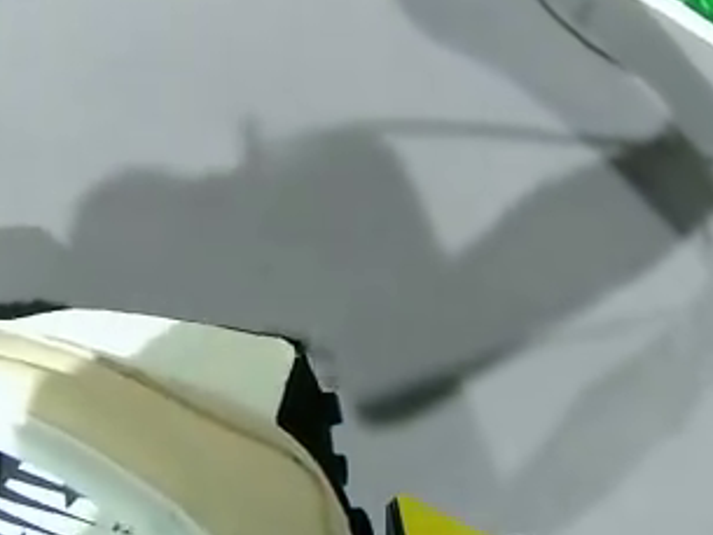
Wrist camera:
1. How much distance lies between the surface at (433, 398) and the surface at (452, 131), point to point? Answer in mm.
194 mm
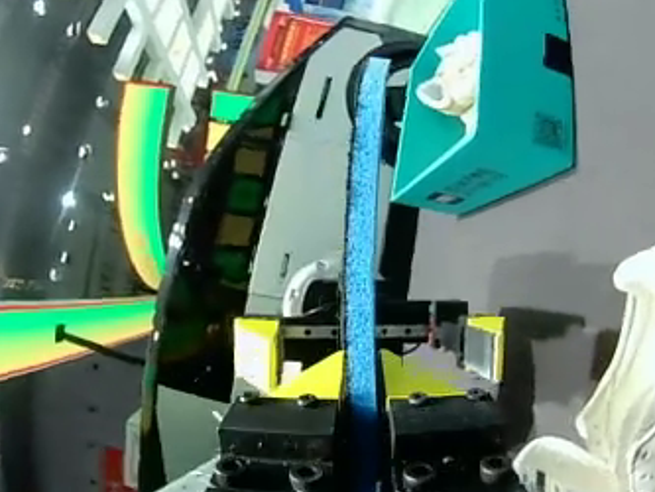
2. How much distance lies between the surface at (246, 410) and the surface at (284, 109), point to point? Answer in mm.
2880 mm
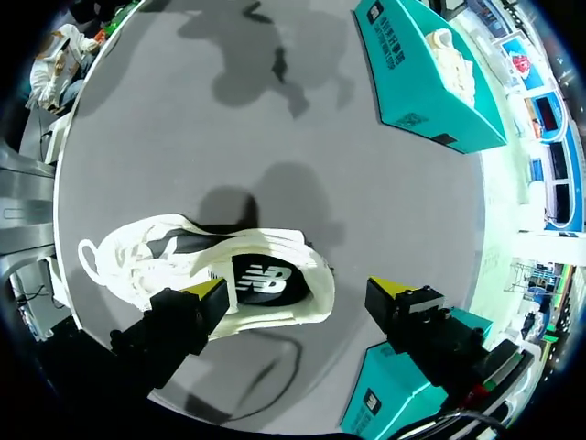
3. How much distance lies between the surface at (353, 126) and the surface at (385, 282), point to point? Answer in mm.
246 mm
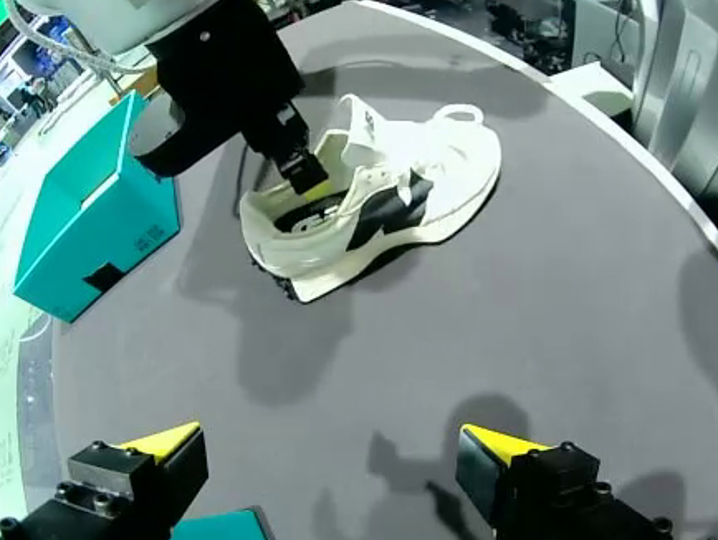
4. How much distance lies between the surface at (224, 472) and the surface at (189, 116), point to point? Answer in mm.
326 mm
